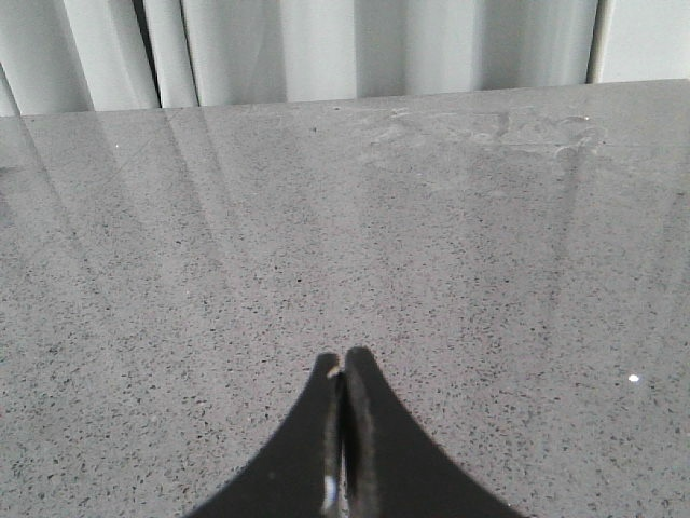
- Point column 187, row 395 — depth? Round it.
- 31 cm
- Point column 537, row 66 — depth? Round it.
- 70 cm
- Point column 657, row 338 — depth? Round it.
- 31 cm
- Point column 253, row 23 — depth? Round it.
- 70 cm
